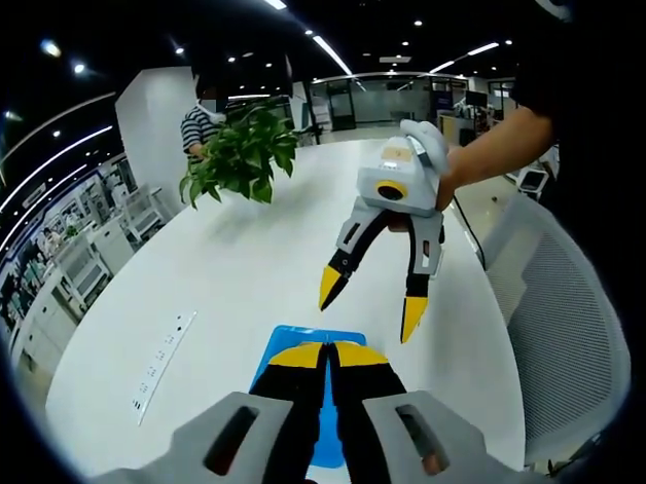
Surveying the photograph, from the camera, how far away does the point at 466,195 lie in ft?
7.160

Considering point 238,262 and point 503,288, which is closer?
point 503,288

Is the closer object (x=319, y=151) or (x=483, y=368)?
(x=483, y=368)

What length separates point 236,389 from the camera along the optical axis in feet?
0.799

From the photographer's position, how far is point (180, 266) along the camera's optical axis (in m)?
0.537

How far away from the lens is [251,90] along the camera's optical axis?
4191mm

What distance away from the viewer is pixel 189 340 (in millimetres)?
324

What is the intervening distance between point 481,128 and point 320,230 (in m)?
5.505

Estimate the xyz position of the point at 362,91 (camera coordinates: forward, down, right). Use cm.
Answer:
(496.0, -420.0, 108.3)

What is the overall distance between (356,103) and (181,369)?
6.562 m

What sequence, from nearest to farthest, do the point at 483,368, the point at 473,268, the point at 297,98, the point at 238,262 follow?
the point at 483,368 < the point at 473,268 < the point at 238,262 < the point at 297,98

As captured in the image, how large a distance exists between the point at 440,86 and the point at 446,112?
829mm

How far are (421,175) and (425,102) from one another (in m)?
6.527

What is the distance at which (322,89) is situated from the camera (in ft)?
16.801

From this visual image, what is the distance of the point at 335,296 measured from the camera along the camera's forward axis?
234mm

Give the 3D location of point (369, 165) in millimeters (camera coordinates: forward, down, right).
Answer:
(169, -63, 38)

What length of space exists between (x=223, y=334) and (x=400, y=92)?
21.472 ft

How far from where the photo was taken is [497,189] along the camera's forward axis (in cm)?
220.0

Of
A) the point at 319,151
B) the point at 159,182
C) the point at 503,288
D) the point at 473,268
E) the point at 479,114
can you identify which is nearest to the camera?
the point at 503,288

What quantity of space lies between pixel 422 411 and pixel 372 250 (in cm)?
42.2

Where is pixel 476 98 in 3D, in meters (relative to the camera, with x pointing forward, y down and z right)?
(3.168, -3.288, 3.453)

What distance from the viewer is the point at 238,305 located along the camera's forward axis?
38.7cm

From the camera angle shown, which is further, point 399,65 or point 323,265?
point 399,65
